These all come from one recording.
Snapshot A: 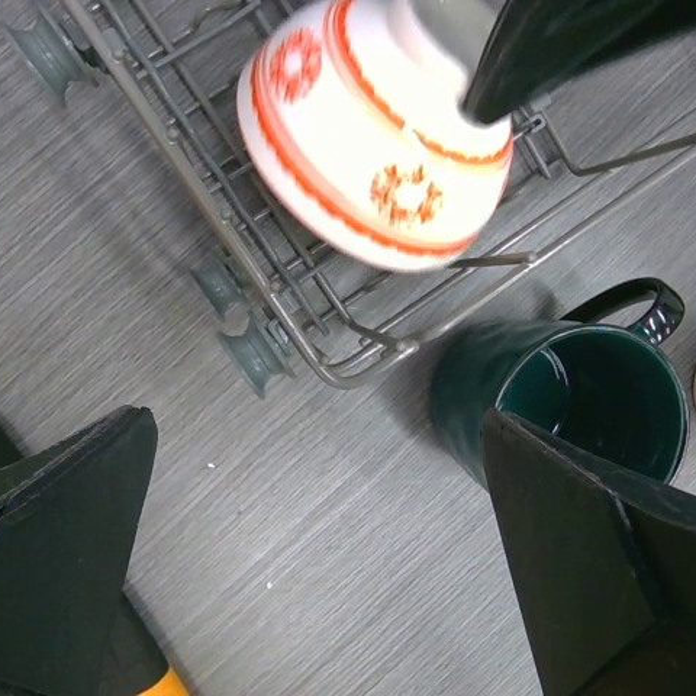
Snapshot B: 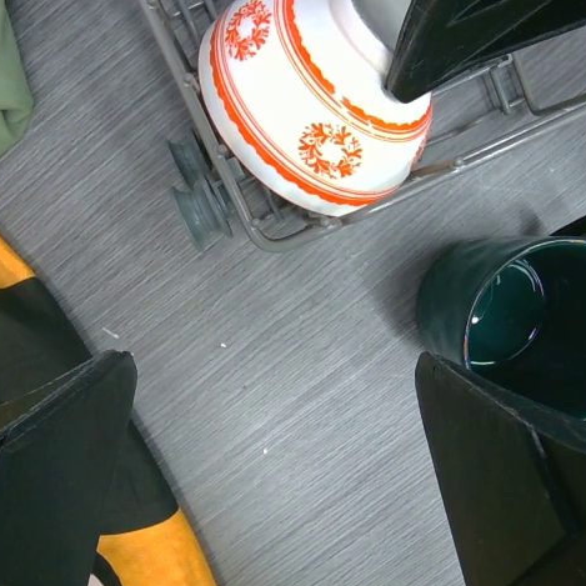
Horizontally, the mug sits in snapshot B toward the right.
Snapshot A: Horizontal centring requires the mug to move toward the left.
